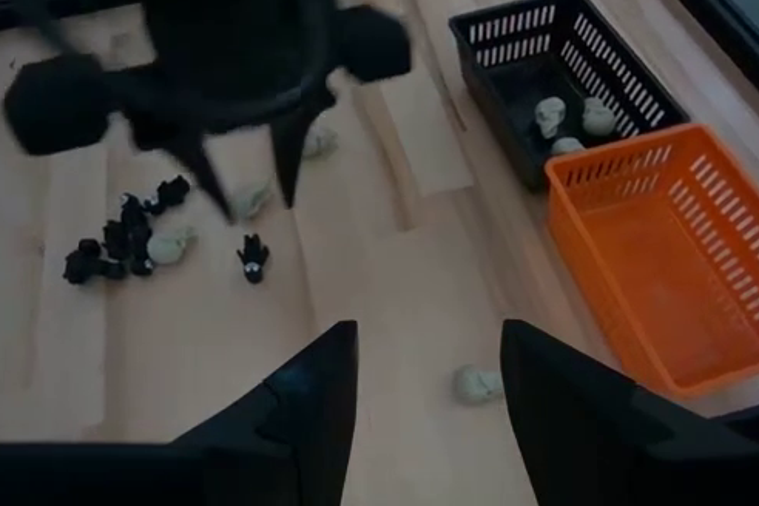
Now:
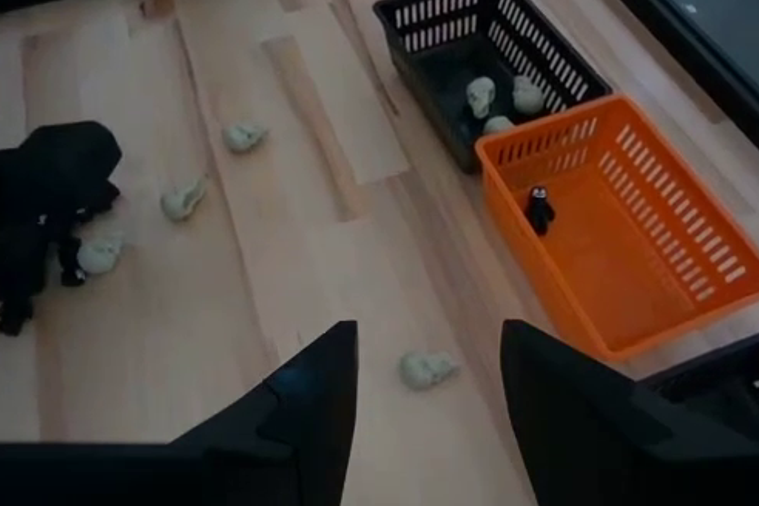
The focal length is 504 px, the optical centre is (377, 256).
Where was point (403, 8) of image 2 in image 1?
[478, 24]
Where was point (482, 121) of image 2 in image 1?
[549, 140]
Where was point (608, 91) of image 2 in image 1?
[685, 119]
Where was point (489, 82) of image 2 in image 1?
[560, 102]
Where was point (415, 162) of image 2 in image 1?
[480, 178]
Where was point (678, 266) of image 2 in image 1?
[749, 303]
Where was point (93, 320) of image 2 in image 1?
[159, 308]
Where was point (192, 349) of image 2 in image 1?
[250, 345]
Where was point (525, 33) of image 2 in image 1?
[600, 55]
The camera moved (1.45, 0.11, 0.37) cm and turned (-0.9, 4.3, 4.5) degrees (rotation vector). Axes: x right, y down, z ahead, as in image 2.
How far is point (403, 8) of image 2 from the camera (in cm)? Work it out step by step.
Match in image 1: (478, 24)
Lens distortion: small
Without the rotation = (478, 24) rotated by (0.9, -4.3, -4.5) degrees = (421, 11)
Parallax in x = 421 − 403 = 18 px
Pixels from centre = 421 − 377 = 44 px
Depth = (focal length × move right − pixels from centre × move ahead) / parallax = (504 × 1.45 − 44 × 0.37) / 18 = (730.8 − 16.28) / 18 = 714.52 / 18 = 39.7 cm
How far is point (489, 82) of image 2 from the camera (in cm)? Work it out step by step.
Match in image 1: (560, 102)
Lens distortion: small
Without the rotation = (560, 102) rotated by (0.9, -4.3, -4.5) degrees = (507, 85)
Parallax in x = 507 − 489 = 18 px
Pixels from centre = 507 − 377 = 130 px
Depth = (focal length × move right − pixels from centre × move ahead) / parallax = (504 × 1.45 − 130 × 0.37) / 18 = (730.8 − 48.1) / 18 = 682.7 / 18 = 37.9 cm
